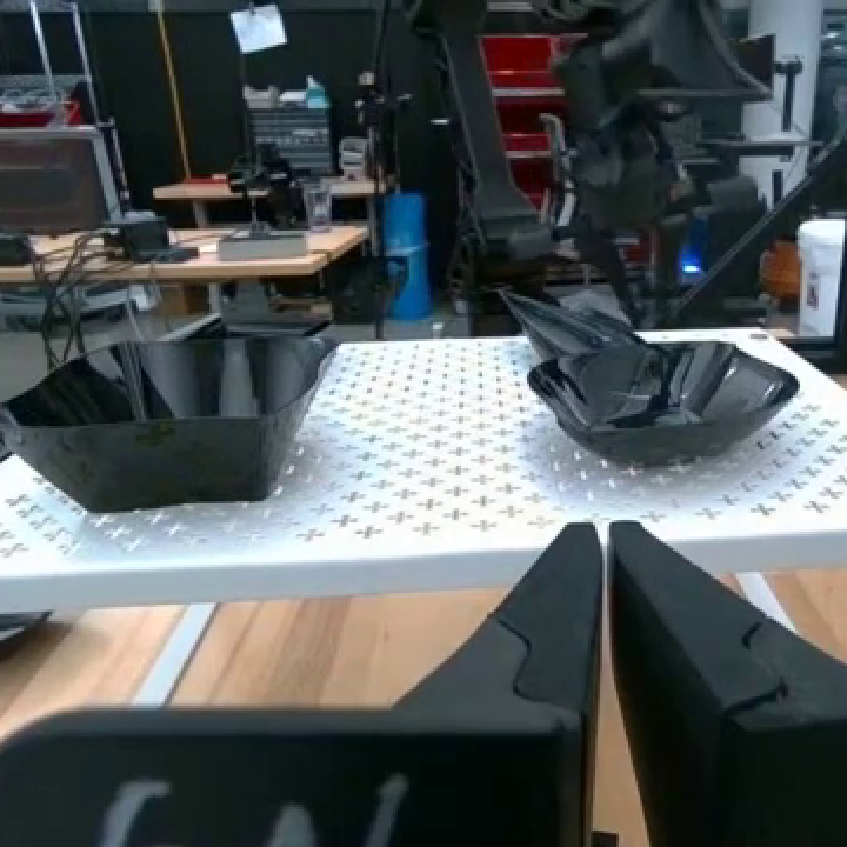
[request] Which side edge of the image, left or right, would the rounded black dish at (158, 424) reach if pushed sideways along the longest route out?
(A) right (B) left
[reply] A
[request] Suppose the rounded black dish at (158, 424) gets nudged to the left in the picture; would it end up more centred?
(A) no (B) yes
[reply] A
